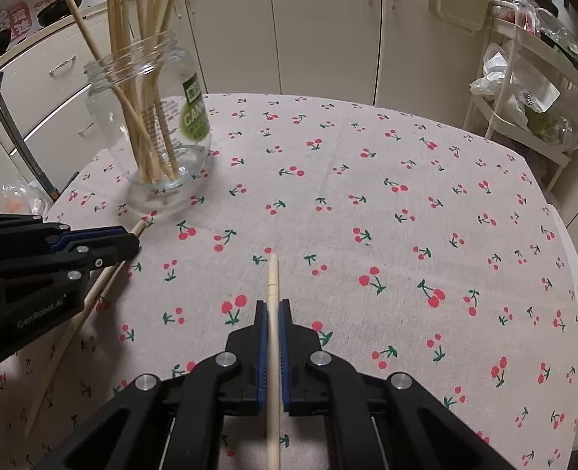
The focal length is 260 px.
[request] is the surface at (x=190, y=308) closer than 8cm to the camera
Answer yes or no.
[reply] No.
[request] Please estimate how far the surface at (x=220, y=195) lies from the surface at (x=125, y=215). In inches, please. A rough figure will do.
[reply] ~3in.
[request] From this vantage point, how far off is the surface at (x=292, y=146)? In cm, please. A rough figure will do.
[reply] ~22cm.
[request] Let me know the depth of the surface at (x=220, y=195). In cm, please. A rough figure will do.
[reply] ~19cm.
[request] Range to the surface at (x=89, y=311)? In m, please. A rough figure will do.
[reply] ~0.13m.
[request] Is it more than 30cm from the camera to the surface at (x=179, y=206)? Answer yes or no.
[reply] No.
